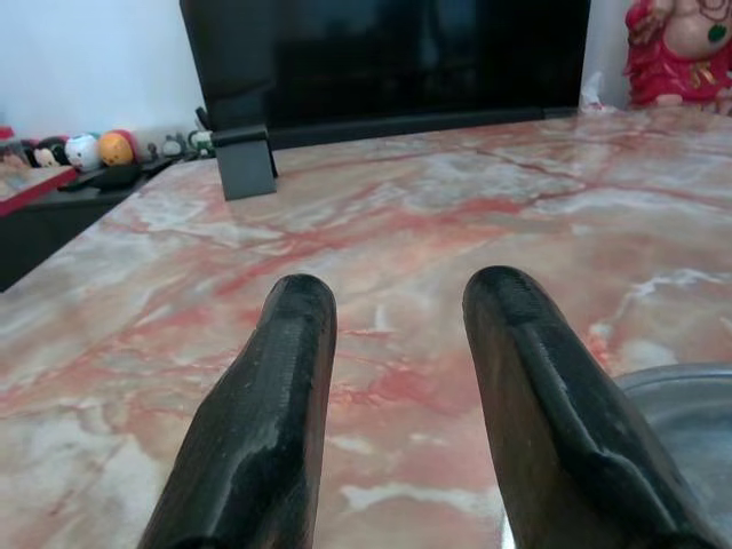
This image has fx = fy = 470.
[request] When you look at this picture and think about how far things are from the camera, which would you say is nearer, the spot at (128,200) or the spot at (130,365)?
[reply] the spot at (130,365)
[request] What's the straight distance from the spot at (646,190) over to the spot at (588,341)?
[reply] 272 mm
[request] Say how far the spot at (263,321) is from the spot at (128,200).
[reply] 654 mm
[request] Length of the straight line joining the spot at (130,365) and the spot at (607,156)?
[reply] 567 mm
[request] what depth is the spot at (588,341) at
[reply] 272 mm
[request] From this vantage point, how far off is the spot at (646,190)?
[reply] 463 mm
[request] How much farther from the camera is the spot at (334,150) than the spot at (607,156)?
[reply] 181 mm
